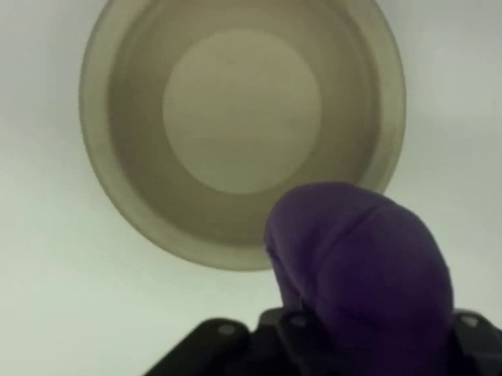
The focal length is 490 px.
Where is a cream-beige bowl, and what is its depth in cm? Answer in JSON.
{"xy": [242, 100], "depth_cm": 26.3}
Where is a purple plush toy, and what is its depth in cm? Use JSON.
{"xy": [360, 267], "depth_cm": 12.8}
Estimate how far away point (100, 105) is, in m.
0.228
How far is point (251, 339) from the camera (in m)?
0.126
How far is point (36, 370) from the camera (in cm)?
29.0
